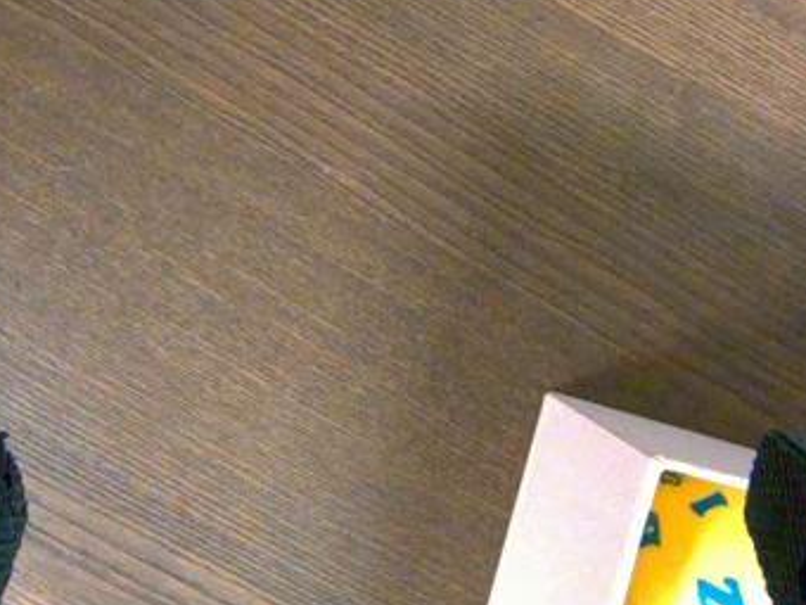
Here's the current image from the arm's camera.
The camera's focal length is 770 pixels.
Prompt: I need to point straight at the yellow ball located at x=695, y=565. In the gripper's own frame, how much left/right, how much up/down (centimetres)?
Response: 9.0 centimetres to the right / 12.3 centimetres down.

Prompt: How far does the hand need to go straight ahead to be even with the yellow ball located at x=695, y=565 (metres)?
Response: 0.085 metres.

